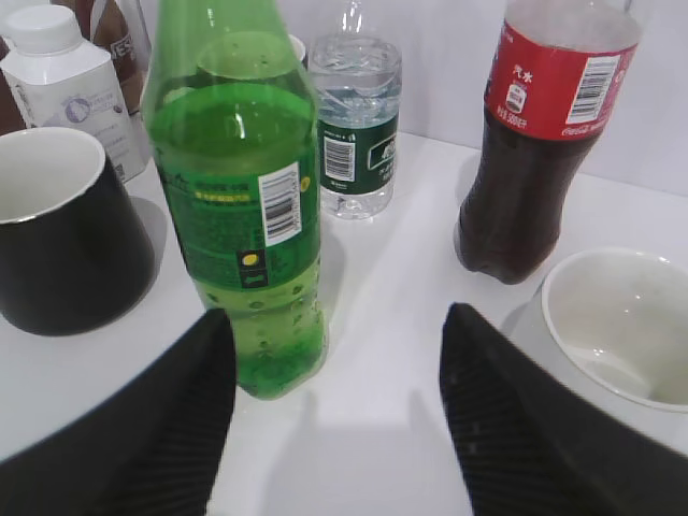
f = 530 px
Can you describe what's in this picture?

Several drink bottles, including a green one and one with dark liquid and a red label, stand on a white surface with a black cup and a white cup, while two dark gripper fingers reach in from the bottom.

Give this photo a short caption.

Gripper facing bottles and cups

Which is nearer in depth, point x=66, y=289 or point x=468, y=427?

Point x=468, y=427.

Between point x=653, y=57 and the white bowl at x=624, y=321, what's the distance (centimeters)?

18.2 cm.

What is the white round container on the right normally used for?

Holding drinks or food

